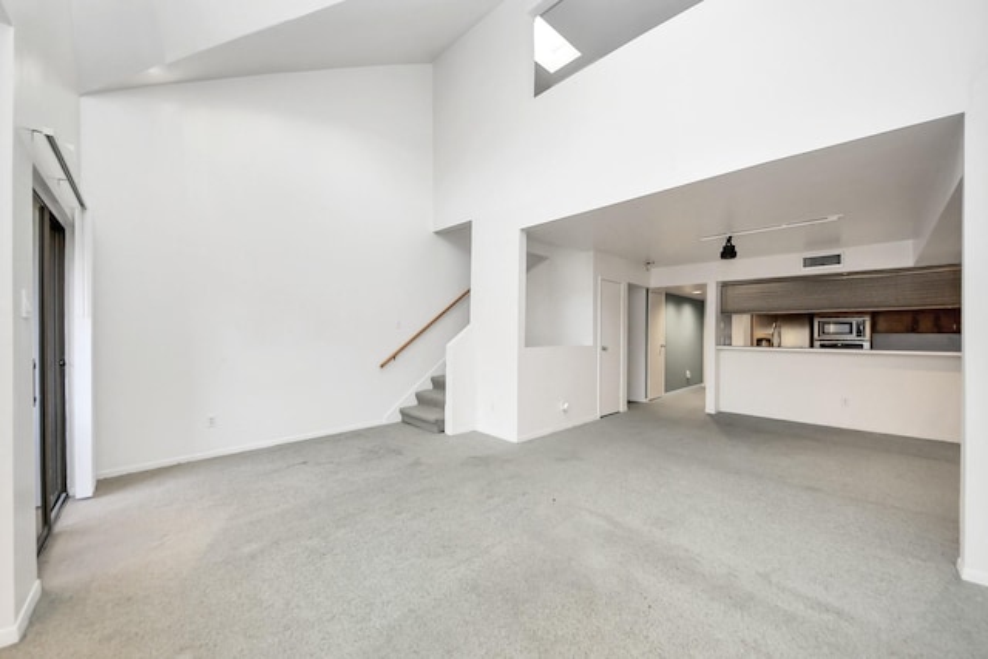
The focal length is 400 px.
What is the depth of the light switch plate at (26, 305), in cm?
172.2
